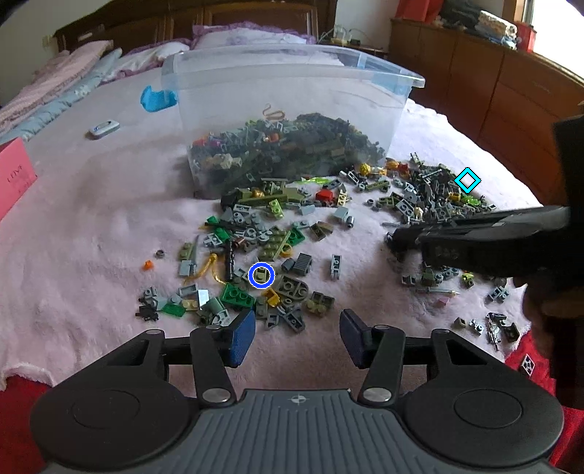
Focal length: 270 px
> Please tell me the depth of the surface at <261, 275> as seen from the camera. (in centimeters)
19.9 cm
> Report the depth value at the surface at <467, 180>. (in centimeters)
33.7 cm
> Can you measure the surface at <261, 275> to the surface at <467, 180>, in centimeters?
33.1 cm
